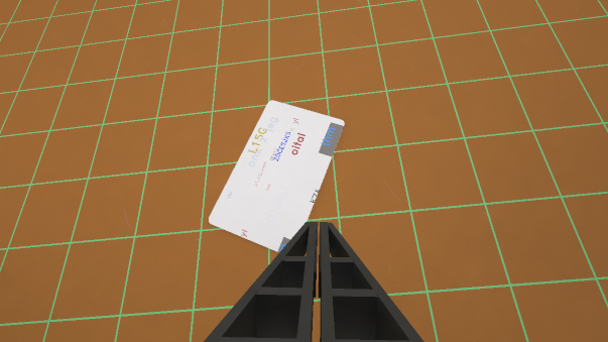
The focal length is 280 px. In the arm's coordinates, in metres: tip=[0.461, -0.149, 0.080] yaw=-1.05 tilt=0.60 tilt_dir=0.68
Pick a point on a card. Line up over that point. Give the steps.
Card: pixel (277, 176)
Going straight down, the gripper lands at: (326, 240)
Offset right in the image: about -0.029 m
Offset up in the image: about 0.036 m
Image right, in the arm's axes = (cos(yaw), sin(yaw)) = (cos(-1.05), sin(-1.05)) = (0.498, -0.867)
Image up, in the arm's axes = (-sin(yaw), cos(yaw)) = (0.867, 0.498)
Move = offset right * image right + offset up * image up = -0.029 * (0.498, -0.867) + 0.036 * (0.867, 0.498) = (0.017, 0.043) m
New position = tip + move = (0.461, -0.149) + (0.017, 0.043) = (0.478, -0.106) m
Distance to move = sqrt(0.017^2 + 0.043^2) = 0.046 m
Lined up before the move (within 0.02 m)? 0.046 >= 0.02, so no
